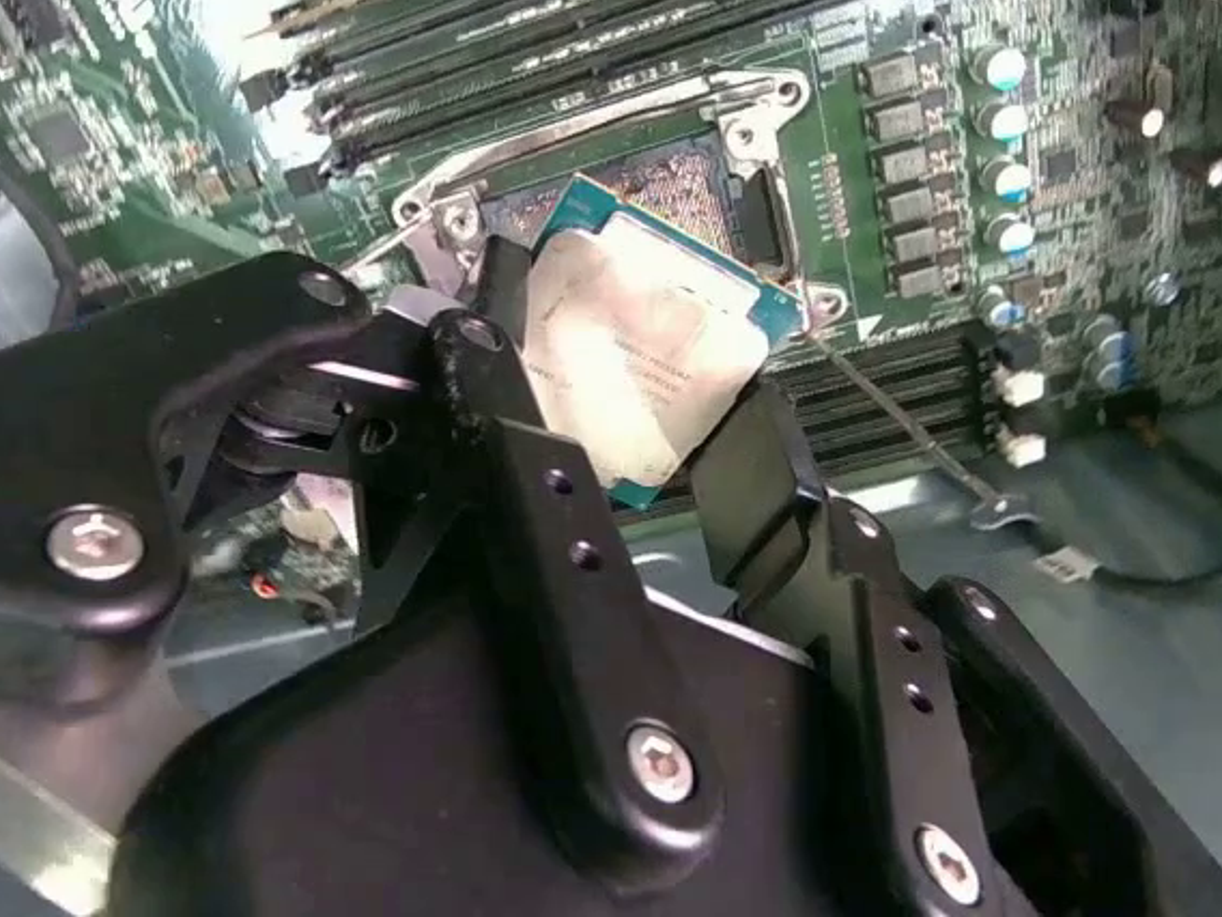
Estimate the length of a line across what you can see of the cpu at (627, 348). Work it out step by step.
Actual size ~ 4.3 cm
Edges: (527, 286), (726, 409)
Apparent size = sqrt((726 - 527)**2 + (409 - 286)**2) = 234 px
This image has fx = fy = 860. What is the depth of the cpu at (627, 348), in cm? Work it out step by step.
Depth = focal length * actual size / apparent size = 860 * 4.3 / 234 = 15.8 cm
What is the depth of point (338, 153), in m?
0.204
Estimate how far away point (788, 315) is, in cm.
14.7
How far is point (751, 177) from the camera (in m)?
0.205
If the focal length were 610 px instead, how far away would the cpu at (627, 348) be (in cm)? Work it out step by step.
Depth = focal length * actual size / apparent size = 610 * 4.3 / 234 = 11.2 cm
